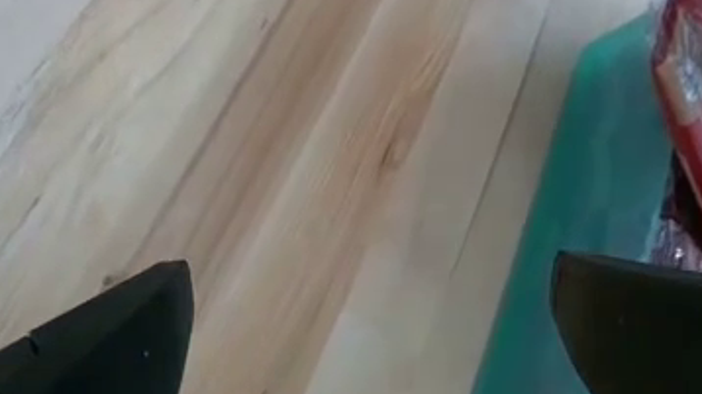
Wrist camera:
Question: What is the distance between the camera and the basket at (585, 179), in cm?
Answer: 31.4 cm

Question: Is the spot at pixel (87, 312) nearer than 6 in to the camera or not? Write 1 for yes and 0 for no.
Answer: 1

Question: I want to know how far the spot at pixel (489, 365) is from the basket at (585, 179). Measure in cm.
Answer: 10.2 cm

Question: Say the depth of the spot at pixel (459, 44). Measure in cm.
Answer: 30.4 cm

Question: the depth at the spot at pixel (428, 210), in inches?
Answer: 10.9 in

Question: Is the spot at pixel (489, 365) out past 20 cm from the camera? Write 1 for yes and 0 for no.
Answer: 1

